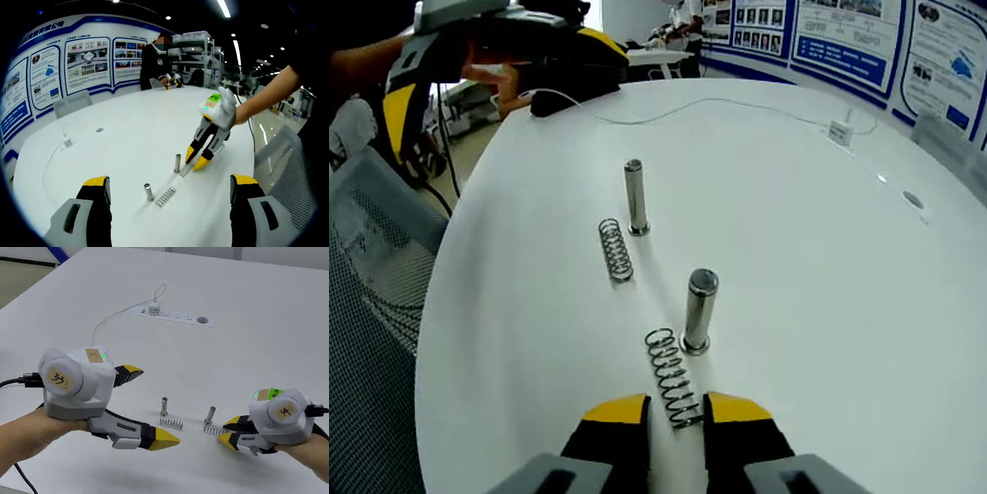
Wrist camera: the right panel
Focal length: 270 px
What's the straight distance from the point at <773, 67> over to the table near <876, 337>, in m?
3.218 meters
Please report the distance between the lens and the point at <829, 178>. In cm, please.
26.7 centimeters
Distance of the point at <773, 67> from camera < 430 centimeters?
yes
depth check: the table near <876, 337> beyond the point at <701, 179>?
no
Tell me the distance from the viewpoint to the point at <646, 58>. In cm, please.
170.4 centimeters
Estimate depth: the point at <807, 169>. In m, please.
0.281 meters
